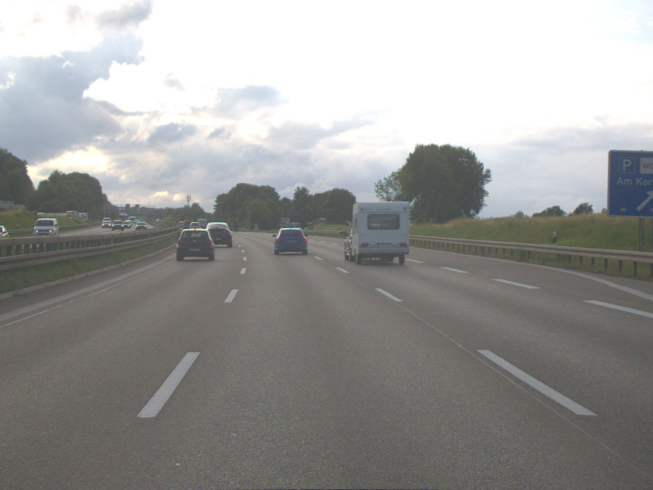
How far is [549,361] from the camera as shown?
52.2 feet

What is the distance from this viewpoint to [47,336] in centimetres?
1969

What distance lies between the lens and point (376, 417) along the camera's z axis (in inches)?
443

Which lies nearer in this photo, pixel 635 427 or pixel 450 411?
pixel 635 427

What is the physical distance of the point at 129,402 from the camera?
482 inches

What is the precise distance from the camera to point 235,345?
18030mm

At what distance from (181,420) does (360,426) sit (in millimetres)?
1439

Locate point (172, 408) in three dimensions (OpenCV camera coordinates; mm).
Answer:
(-1300, 1376, 11845)

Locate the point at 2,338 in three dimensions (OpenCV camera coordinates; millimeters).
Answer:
(-4463, 1277, 19272)

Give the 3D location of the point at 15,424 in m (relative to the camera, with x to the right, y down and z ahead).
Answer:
(-2.44, 1.40, 10.98)

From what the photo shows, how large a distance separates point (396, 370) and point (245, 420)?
4193 millimetres

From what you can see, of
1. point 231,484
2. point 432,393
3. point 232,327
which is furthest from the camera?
point 232,327

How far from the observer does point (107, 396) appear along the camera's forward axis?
503 inches

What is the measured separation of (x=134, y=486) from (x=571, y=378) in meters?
6.82

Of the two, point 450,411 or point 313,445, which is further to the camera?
point 450,411

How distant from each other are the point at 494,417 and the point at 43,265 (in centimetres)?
2754

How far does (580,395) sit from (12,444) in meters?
5.31

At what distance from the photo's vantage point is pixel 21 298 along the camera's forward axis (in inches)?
1159

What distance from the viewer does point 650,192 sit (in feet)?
173

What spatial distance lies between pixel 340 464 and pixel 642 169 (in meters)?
45.6

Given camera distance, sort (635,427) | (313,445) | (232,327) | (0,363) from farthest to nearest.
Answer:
(232,327)
(0,363)
(635,427)
(313,445)

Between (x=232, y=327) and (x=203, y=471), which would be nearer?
(x=203, y=471)

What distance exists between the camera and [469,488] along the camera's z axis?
27.1ft
